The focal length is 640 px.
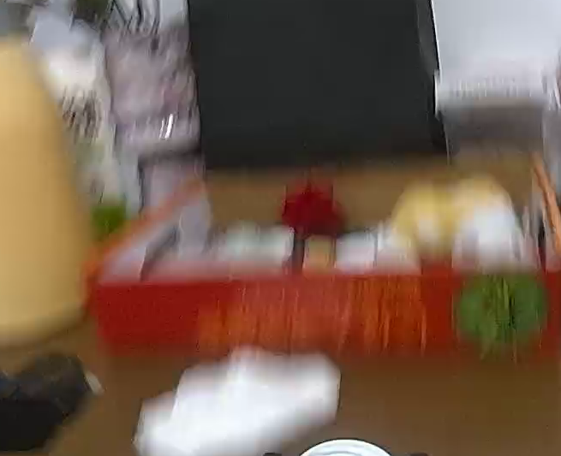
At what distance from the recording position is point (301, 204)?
1.929 feet

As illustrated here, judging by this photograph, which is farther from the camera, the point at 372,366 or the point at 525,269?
the point at 372,366

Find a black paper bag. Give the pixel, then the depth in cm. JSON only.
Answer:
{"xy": [313, 41], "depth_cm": 61.8}

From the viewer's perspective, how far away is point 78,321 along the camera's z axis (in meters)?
0.533

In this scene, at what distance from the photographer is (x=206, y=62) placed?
0.666 meters

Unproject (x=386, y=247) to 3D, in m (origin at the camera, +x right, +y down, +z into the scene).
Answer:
(0.087, 0.016, 0.520)

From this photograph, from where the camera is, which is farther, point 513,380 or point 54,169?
point 54,169

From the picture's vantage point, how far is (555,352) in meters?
0.354

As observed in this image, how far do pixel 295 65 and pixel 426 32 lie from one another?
0.134 m

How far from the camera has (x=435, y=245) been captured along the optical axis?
50.2 cm

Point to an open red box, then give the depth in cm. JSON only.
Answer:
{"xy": [334, 310], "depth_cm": 38.7}

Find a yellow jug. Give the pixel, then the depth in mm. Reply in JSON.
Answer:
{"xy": [4, 186], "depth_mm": 495}

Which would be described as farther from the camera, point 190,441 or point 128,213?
point 128,213

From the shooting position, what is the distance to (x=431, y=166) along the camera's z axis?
0.559 metres

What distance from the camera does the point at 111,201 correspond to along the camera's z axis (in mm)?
735

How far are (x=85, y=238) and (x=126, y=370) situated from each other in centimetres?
16.6

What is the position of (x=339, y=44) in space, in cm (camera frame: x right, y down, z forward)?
(5.4, -18.0, 60.8)

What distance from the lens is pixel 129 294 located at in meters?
0.425

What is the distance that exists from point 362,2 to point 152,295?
1.140ft

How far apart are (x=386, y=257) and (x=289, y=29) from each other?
26.2 cm
